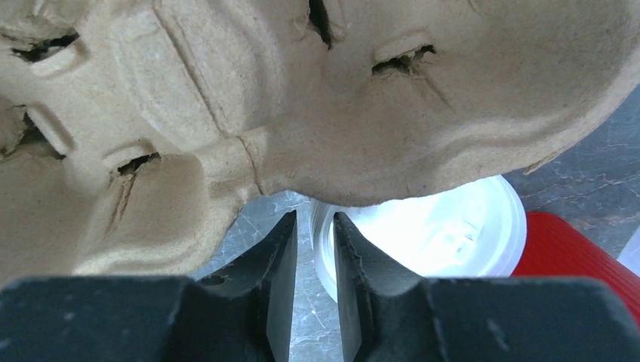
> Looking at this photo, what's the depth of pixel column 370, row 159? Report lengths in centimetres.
9.4
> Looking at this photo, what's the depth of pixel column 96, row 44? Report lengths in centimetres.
10.5
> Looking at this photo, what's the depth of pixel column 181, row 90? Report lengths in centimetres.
7.4
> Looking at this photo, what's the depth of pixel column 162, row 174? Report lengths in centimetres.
11.9
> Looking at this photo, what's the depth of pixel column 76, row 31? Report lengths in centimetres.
10.7
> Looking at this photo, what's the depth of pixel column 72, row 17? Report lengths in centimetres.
9.9
